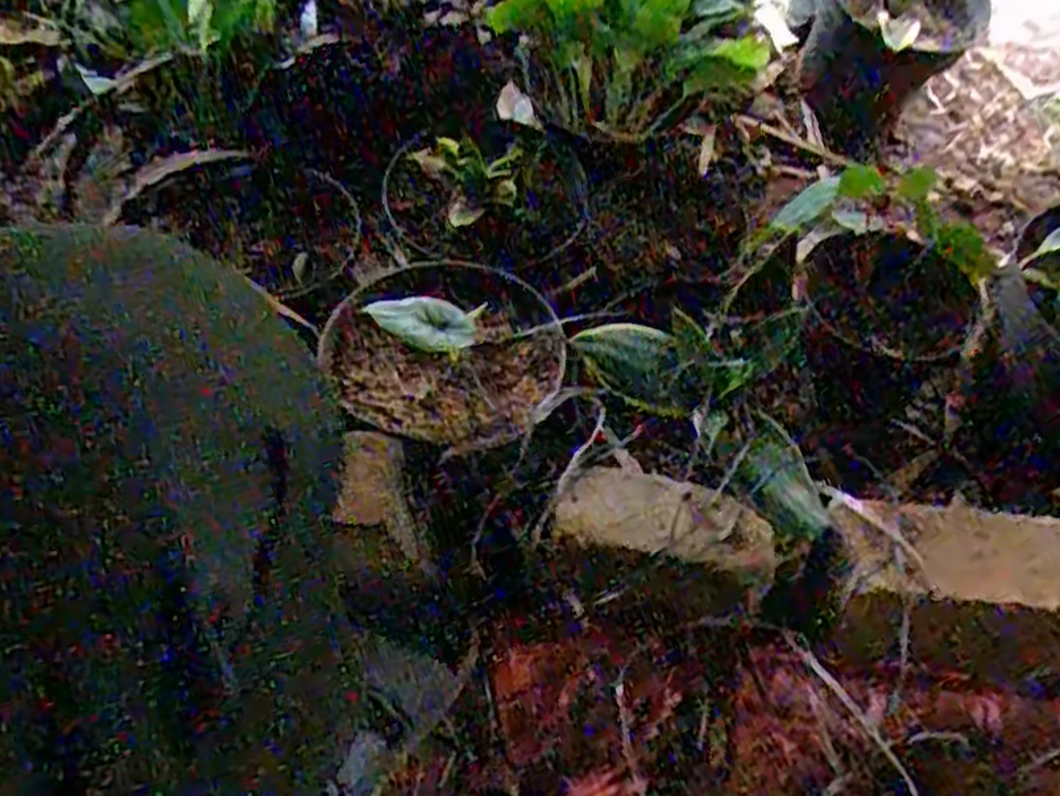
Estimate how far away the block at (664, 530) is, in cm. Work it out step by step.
Opposite edges: (554, 505), (777, 560)
Actual size ≈ 15.8 cm
Size in the image = √((777 - 554)² + (560 - 505)²) = 230 px
Focal length ≈ 870 px
Depth = focal length · actual size / size in the image = 870 · 15.8 / 230 = 59.8 cm
